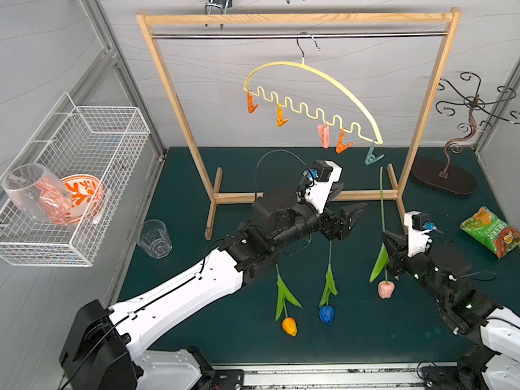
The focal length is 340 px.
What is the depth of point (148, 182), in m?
1.206
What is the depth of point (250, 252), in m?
0.552
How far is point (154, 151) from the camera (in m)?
1.252
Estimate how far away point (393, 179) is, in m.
1.133
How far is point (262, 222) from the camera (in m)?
0.531
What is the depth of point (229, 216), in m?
1.062
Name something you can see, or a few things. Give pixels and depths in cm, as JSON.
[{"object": "clear drinking glass", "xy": [154, 240], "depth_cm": 99.2}]
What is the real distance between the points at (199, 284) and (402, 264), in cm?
44.0
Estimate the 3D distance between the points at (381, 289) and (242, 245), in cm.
41.9
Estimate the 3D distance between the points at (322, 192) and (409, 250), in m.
0.248
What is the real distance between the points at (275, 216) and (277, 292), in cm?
42.5
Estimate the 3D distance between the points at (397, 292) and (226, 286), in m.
0.480
